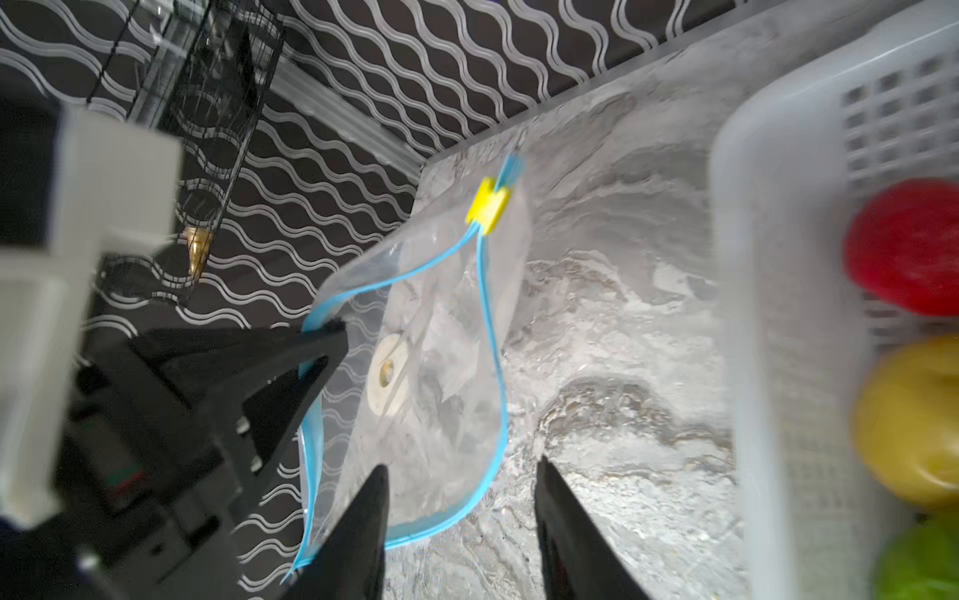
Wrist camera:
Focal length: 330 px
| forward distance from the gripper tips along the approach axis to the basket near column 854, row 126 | 11.7 cm |
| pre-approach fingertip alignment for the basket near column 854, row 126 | right: 19.4 cm, up: 8.1 cm |
